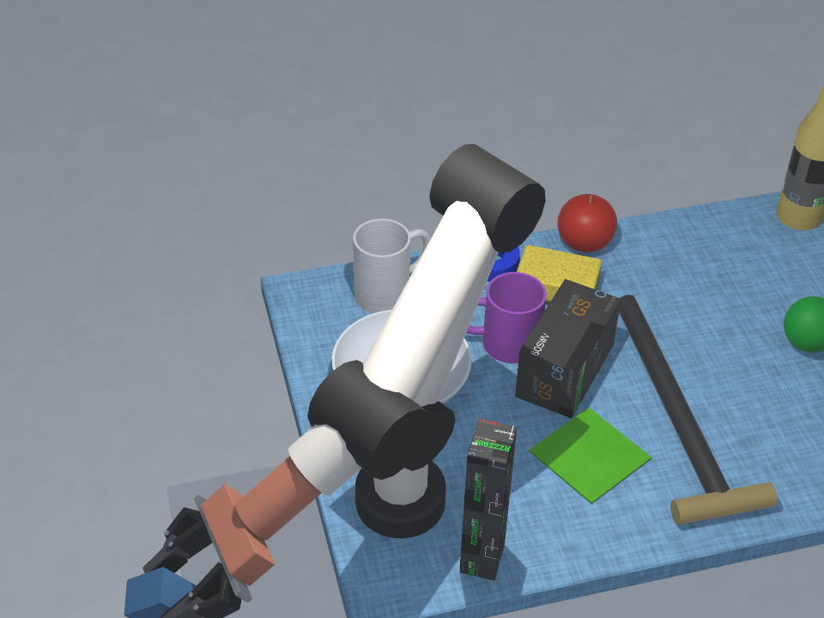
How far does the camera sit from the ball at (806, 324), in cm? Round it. 162 centimetres
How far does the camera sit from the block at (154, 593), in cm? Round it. 122 centimetres
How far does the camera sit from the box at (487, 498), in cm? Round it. 134 centimetres
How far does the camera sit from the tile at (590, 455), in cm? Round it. 154 centimetres
